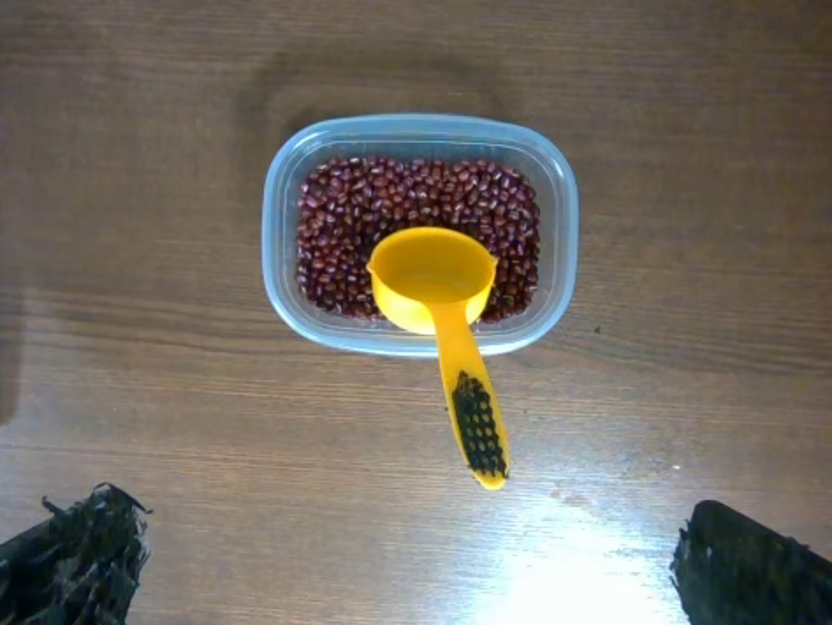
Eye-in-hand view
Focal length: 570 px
Q: Please report the distance between the lens and the yellow long-handled scoop at (437,284).
Options: 42 cm | 20 cm | 29 cm
A: 29 cm
